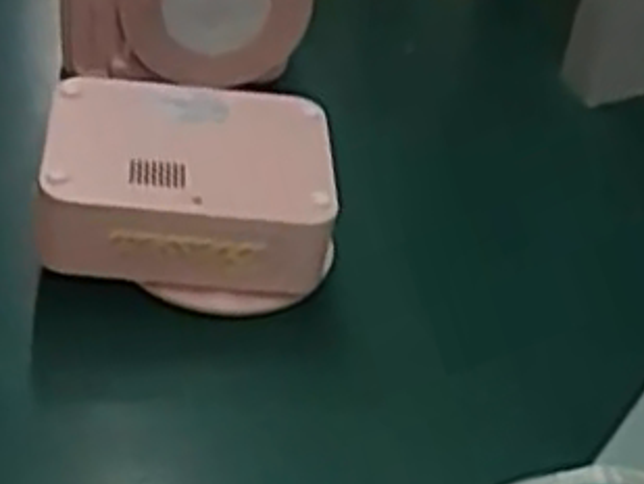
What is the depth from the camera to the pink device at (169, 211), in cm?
59.0
